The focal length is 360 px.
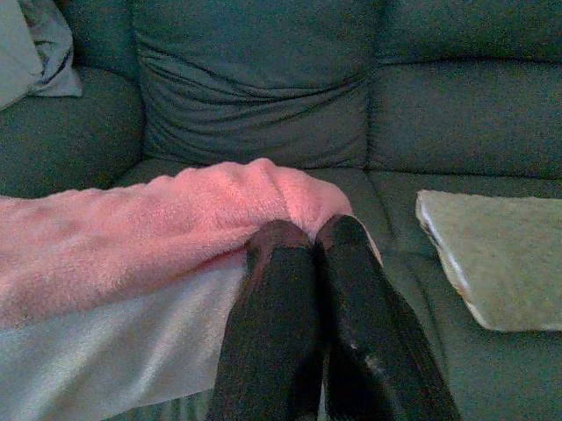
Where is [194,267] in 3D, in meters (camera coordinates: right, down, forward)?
(-0.024, 0.017, 0.098)

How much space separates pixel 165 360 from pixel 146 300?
0.02 meters

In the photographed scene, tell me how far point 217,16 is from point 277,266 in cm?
67.8

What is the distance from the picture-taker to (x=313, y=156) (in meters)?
0.73

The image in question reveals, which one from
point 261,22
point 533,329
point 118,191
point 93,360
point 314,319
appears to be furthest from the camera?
point 261,22

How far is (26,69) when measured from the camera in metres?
0.59

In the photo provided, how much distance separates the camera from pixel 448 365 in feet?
1.29

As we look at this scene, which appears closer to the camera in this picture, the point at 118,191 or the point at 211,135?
the point at 118,191

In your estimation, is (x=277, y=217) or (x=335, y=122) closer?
(x=277, y=217)

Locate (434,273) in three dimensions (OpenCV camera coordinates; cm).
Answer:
(21.4, 9.3, 49.1)

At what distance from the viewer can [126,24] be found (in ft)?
2.38

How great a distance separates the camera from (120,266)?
8.8 cm

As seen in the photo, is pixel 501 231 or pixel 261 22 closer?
pixel 501 231

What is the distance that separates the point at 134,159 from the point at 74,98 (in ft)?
0.51

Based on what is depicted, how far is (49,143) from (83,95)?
159 millimetres

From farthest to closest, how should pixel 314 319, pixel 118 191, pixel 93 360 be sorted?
pixel 118 191 → pixel 93 360 → pixel 314 319

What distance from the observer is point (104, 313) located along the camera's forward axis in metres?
0.09

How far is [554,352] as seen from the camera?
396 mm

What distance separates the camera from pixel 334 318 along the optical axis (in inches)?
2.48

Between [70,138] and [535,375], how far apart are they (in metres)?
0.72

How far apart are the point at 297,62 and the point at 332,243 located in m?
0.66

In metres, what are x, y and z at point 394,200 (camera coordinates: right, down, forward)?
(0.209, -0.012, 0.651)

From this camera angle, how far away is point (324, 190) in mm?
110
